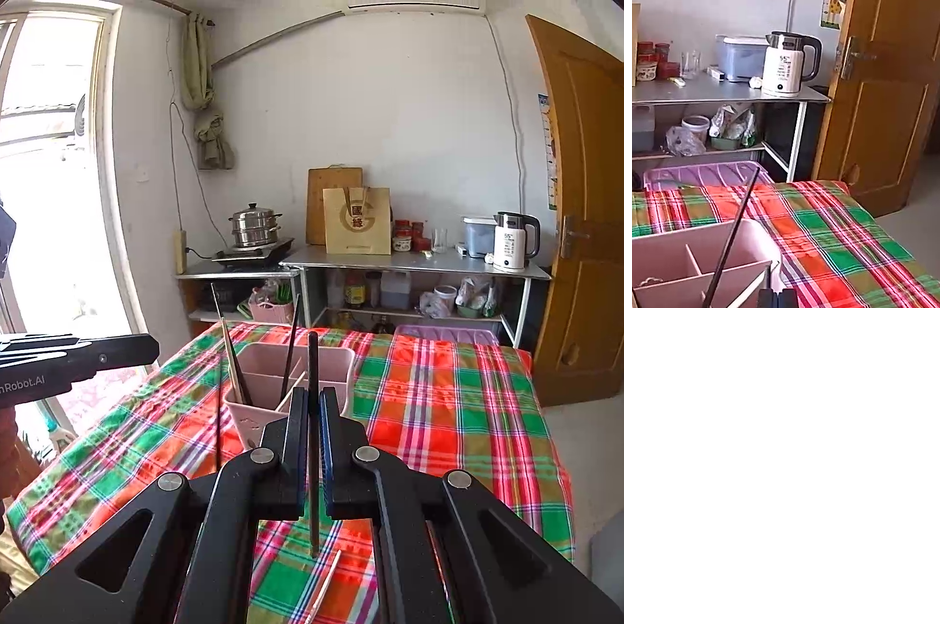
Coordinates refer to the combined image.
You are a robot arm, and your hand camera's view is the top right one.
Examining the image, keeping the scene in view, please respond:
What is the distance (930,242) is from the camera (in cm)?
190.8

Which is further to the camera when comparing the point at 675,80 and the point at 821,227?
the point at 675,80

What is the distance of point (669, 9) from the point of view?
4.659ft

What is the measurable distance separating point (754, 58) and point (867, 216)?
0.988 m

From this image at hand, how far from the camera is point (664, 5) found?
140.2 centimetres

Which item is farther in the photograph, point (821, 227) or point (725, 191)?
point (725, 191)

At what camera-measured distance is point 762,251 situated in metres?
0.349

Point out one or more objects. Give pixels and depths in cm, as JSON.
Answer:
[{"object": "pink utensil holder", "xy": [692, 288], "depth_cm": 29.5}]

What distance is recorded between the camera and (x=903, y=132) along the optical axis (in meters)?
1.835

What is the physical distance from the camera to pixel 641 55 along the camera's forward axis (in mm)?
1377

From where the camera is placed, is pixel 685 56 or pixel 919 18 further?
pixel 919 18

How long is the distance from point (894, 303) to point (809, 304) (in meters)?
0.127

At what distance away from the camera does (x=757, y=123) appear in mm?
1701

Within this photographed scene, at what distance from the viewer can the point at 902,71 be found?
5.322 feet

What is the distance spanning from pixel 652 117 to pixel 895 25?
1129 mm

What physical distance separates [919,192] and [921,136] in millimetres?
677

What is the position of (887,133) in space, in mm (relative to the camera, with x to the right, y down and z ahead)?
(511, -114, 1755)

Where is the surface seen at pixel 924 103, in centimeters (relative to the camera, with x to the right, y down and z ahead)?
(75.5, -29.6, 183.8)
